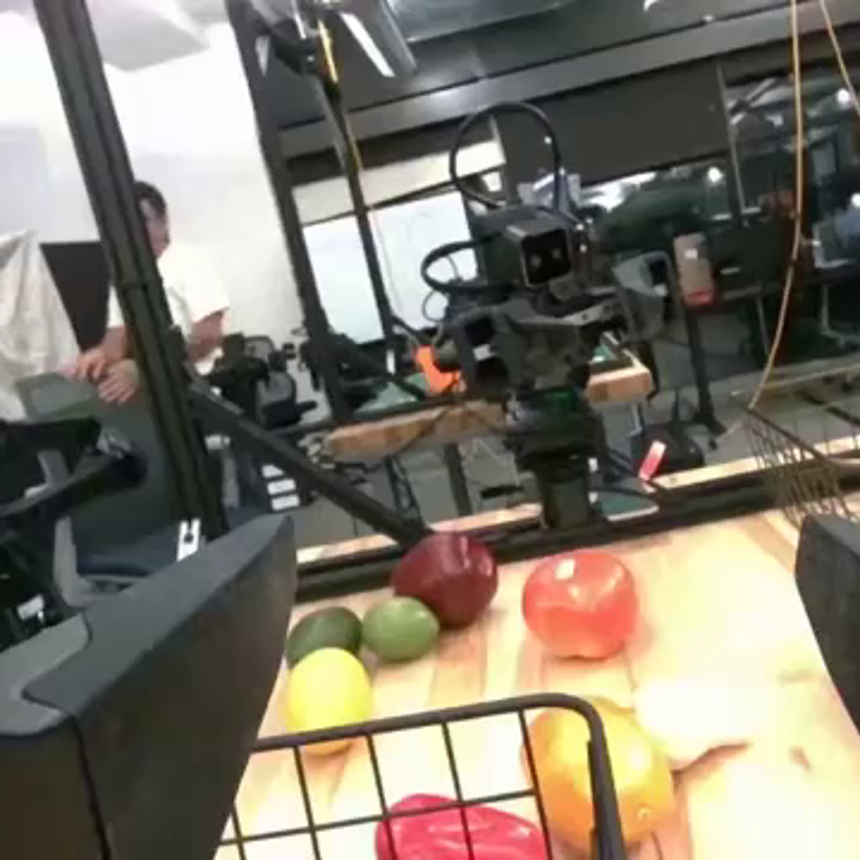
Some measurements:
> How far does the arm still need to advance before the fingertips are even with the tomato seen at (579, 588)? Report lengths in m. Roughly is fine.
0.36
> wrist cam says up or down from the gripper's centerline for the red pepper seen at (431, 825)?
down
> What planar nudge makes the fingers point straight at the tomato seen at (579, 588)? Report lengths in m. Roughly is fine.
right by 0.05, down by 0.24
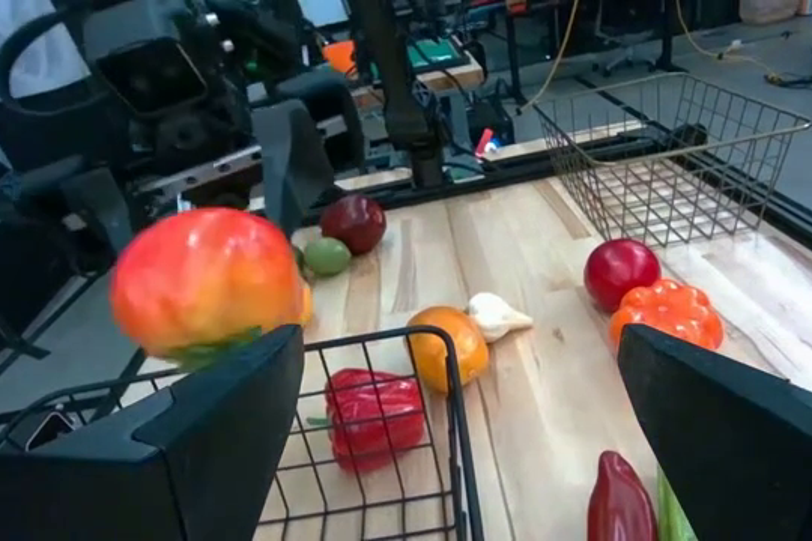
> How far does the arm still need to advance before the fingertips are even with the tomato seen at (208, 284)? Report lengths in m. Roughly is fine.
0.07
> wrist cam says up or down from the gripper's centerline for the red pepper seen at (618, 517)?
down
